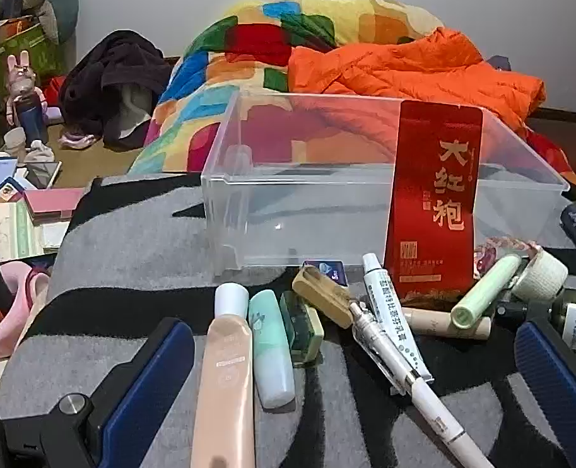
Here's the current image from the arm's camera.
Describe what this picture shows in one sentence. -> A clear plastic bin stands on a grey and black patterned surface with a red envelope and assorted pens and small items in front of it, and colorful fabric behind.
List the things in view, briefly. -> clear bin, red envelope, pens and markers, colorful blanket, orange cloth, dark cloth, pink toy, gripper fingers
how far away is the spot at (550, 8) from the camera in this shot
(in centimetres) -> 148.1
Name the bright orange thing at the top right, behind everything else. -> a crumpled orange cloth
